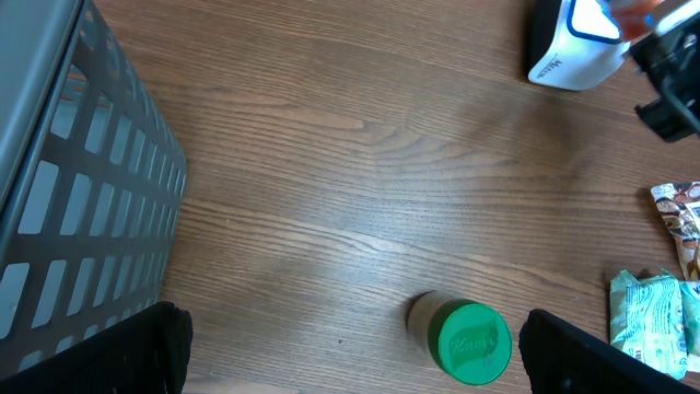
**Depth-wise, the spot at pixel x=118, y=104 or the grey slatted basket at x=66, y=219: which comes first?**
grey slatted basket at x=66, y=219

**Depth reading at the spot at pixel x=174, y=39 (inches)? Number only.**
14.9

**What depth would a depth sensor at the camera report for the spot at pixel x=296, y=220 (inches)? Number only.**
14.5

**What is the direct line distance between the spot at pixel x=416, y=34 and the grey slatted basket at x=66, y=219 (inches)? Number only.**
15.5

